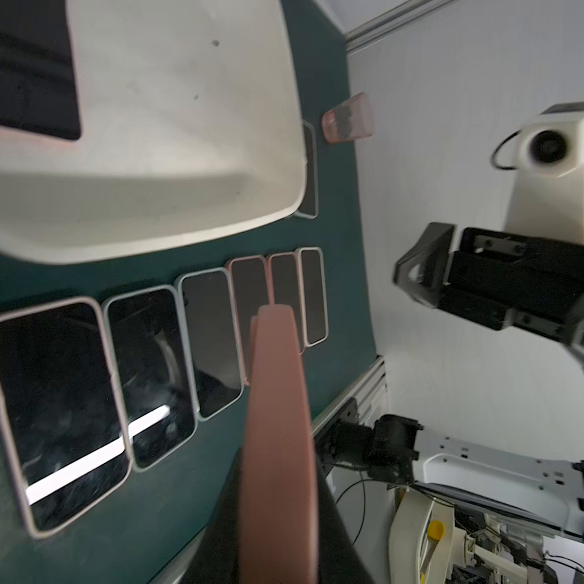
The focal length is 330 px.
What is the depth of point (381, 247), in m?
0.80
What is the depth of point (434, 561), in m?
0.95
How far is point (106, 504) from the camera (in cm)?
27.3
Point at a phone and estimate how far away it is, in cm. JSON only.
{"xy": [44, 345], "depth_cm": 23.7}
